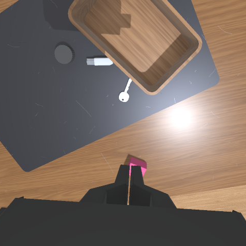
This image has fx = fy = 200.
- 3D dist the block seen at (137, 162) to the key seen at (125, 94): 0.160 metres
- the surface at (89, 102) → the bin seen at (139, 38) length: 0.166 metres
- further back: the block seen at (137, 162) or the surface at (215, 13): The block seen at (137, 162)
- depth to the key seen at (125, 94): 0.415 metres
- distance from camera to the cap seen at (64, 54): 0.388 metres
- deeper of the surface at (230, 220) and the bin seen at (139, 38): The bin seen at (139, 38)
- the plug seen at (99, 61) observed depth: 0.389 metres
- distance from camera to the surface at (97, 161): 0.483 metres
